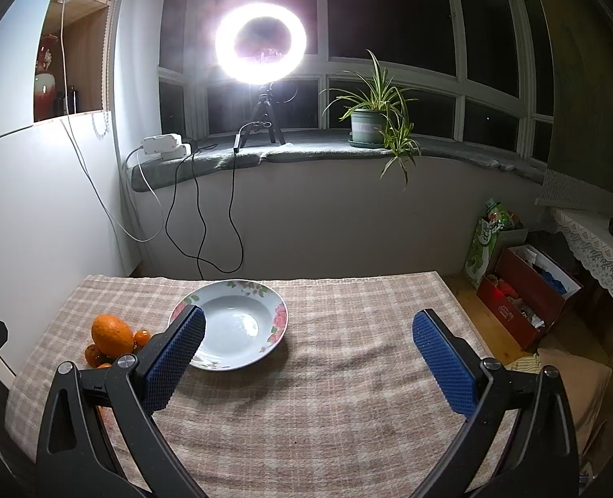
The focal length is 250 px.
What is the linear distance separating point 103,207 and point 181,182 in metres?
0.26

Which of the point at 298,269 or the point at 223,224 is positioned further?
the point at 298,269

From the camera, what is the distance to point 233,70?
0.58 meters

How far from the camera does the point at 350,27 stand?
97.4cm

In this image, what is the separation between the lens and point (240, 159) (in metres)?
0.61

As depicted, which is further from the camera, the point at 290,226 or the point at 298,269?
the point at 298,269

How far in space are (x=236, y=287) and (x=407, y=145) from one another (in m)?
0.45

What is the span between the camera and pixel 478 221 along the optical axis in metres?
0.74

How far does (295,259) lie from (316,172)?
27.7 centimetres

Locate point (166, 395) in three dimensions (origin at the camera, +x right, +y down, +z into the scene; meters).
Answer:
(-0.049, 0.053, 0.068)

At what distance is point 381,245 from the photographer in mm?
764

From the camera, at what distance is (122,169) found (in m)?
0.60

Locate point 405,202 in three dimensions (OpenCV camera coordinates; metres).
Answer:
(0.292, -0.137, 0.695)

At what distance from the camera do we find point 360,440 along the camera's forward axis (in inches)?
8.07

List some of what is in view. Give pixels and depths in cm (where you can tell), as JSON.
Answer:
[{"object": "ring light", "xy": [261, 42]}, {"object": "potted plant", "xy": [367, 123], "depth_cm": 62.9}]

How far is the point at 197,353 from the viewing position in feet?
0.95

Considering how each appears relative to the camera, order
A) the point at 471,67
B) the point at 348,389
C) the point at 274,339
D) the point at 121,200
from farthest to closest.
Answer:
the point at 471,67, the point at 121,200, the point at 274,339, the point at 348,389

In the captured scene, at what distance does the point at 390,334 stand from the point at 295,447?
0.691 ft
